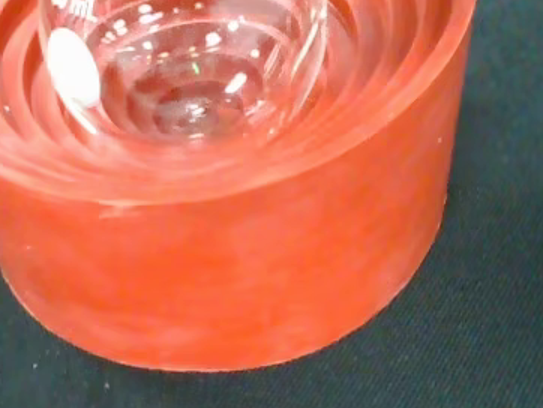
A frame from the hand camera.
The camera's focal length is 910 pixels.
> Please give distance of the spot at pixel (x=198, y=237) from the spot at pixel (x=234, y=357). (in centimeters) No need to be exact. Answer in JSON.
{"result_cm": 4}
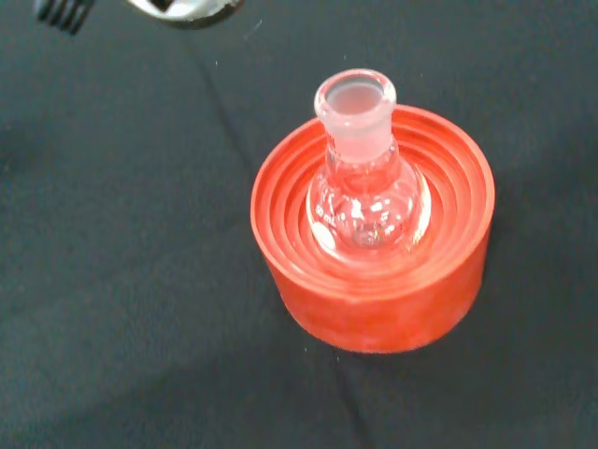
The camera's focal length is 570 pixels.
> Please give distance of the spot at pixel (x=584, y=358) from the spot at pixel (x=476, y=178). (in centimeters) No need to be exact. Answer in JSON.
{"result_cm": 8}
